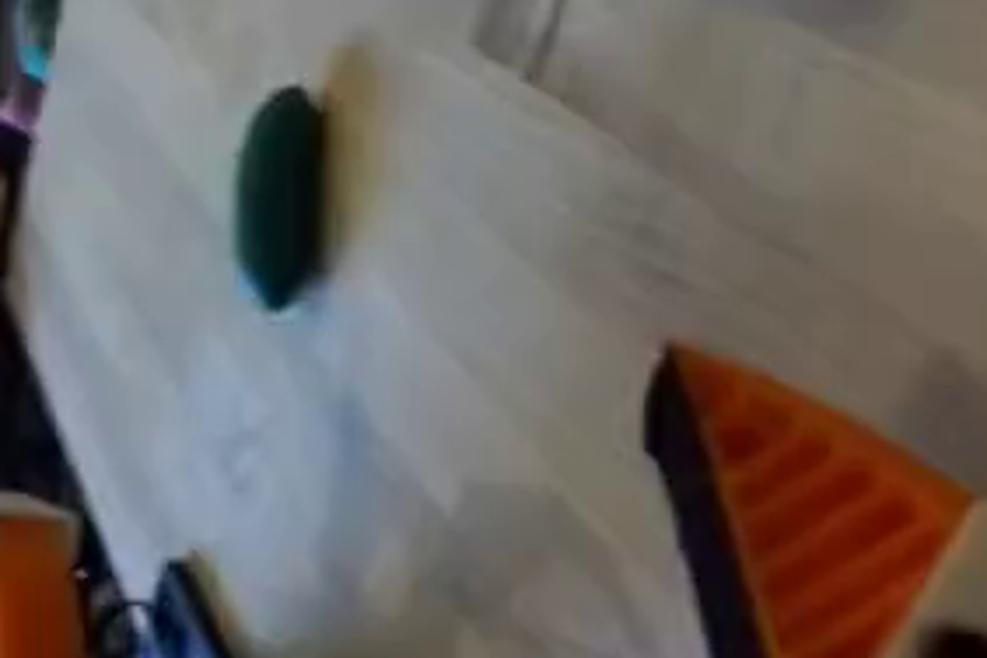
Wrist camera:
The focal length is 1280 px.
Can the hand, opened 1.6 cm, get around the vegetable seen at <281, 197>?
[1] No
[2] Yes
[1] No
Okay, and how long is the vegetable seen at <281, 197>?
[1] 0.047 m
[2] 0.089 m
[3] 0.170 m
[2] 0.089 m
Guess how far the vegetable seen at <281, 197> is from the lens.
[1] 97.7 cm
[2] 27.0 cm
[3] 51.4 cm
[3] 51.4 cm
